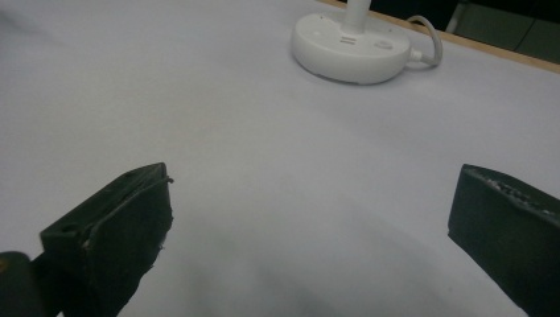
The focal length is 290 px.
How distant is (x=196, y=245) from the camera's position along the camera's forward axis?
144 mm

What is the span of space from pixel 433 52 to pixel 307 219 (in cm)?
29.5

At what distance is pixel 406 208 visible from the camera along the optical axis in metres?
0.170

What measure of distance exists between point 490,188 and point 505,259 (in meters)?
0.018

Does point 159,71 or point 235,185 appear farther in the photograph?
point 159,71

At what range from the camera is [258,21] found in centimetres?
36.3

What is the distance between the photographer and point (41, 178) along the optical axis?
6.53 inches

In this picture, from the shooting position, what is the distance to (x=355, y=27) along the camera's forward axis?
0.272m

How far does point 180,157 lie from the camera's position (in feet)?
0.609

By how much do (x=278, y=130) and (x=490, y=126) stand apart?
17.8 cm

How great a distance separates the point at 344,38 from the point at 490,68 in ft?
0.598

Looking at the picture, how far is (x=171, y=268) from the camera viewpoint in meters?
0.134

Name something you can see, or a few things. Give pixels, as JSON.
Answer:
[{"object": "white cord", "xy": [439, 49]}]

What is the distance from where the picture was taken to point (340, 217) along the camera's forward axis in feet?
0.531

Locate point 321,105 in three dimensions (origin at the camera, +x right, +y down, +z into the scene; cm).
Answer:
(3.5, -4.4, 24.0)

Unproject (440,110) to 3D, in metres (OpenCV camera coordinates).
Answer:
(0.139, -0.041, 0.247)

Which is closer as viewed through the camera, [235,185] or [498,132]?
[235,185]

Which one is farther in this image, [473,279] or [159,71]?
[159,71]
